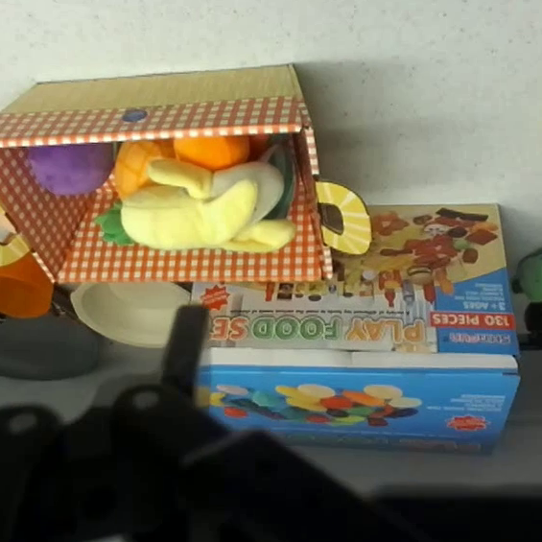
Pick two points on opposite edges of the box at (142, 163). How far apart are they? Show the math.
Physical size: about 18.1 cm
Endpoints: (136, 77), (151, 280)
Size in the image = sqrt((151 - 136)^2 + (280 - 77)^2) = 204 px
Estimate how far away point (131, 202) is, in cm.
51.6
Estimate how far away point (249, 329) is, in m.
0.605
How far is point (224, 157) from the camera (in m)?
0.500
